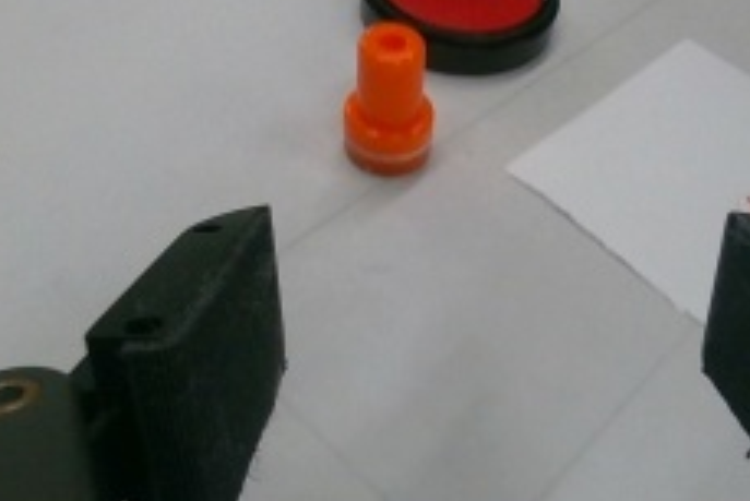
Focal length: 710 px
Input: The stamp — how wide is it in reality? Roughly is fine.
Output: That'd be about 1 in.
